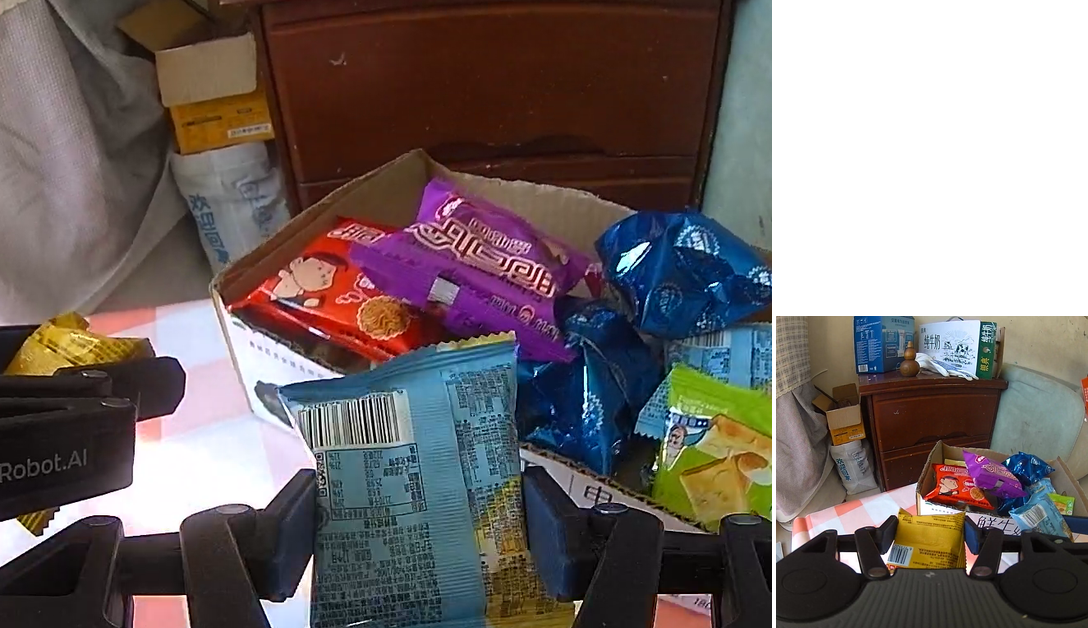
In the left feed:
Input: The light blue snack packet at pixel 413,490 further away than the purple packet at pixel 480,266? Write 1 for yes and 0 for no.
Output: 0
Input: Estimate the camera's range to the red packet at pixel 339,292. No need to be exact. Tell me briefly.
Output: Somewhere near 26 centimeters.
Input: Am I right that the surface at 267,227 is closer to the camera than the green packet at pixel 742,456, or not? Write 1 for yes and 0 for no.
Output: 0
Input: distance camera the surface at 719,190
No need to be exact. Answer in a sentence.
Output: The camera is 58 centimeters from the surface at 719,190.
